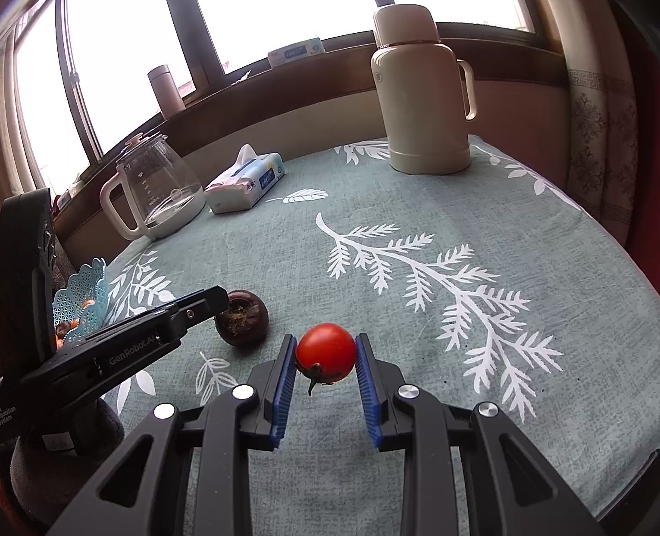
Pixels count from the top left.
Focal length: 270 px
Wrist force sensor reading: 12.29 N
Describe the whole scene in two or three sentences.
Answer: A gripper with blue-tipped fingers is positioned around a small red tomato above a table covered with a grey-green cloth patterned with white leafy branches. A dark round fruit, a tissue packet, a glass pitcher, a cream-coloured flask and a light blue basket are also on the table. Behind it, a windowsill runs beneath bright windows, with curtains at the sides.
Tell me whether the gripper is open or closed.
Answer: The gripper is partly closed, with its fingers on either side of a small object.
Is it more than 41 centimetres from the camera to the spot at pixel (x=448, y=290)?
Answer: nope
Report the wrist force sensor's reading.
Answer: 12.29 N
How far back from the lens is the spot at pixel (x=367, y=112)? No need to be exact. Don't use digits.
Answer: fifty-two centimetres
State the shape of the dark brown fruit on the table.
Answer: It is roughly round, like a slightly flattened ball.
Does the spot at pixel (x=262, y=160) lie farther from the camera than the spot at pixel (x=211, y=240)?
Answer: yep
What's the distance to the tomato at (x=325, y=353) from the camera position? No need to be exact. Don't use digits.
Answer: eleven centimetres
